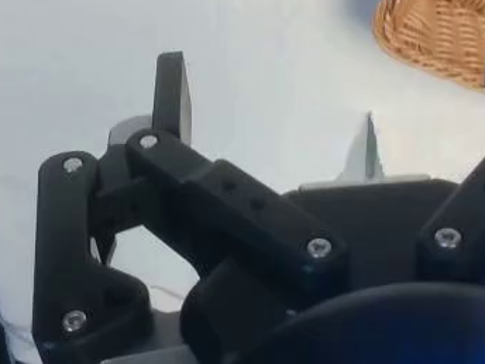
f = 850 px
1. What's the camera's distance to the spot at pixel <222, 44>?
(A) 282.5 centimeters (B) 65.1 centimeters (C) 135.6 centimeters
B
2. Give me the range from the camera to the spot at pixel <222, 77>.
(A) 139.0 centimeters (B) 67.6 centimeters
B
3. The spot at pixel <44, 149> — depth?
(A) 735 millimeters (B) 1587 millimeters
A
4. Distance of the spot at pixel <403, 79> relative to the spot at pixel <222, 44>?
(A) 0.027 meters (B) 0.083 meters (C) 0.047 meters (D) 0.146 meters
D
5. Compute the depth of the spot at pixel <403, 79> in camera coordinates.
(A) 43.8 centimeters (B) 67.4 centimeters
B
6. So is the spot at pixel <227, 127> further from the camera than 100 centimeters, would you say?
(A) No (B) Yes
A
